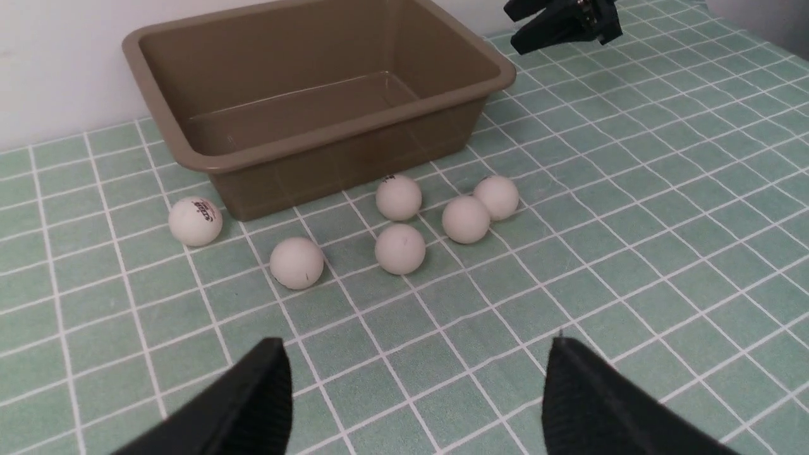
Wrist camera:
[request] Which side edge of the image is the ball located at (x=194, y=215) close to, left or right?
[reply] left
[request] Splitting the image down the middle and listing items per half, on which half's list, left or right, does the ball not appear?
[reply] right
